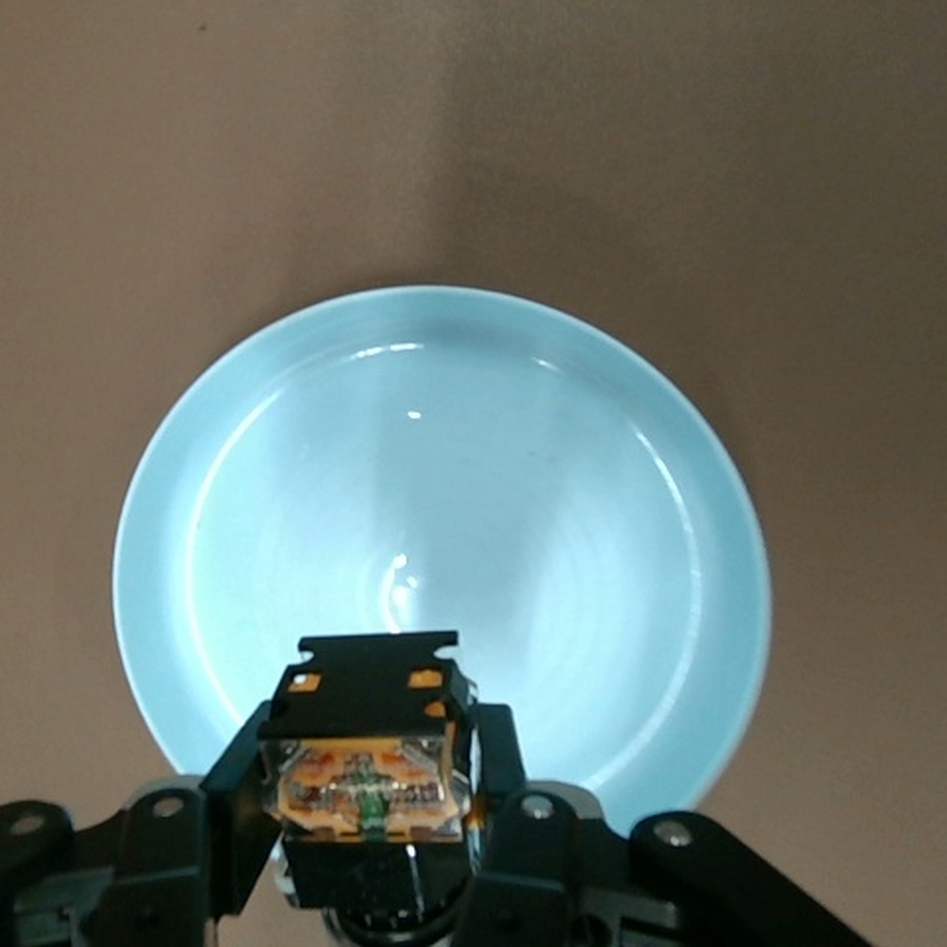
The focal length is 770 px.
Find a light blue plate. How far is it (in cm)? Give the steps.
Pixel: (415, 458)
Edges: (126, 503), (767, 589)
Apparent size = sqrt((767 - 126)^2 + (589 - 503)^2) = 647 px
Physical size ≈ 18.0 cm
Distance from the camera = focal length * physical size / apparent size = 770 * 18.0 / 647 = 21.4 cm
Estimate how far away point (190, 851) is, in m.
0.100
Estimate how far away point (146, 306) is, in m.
0.223
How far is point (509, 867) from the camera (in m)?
0.096
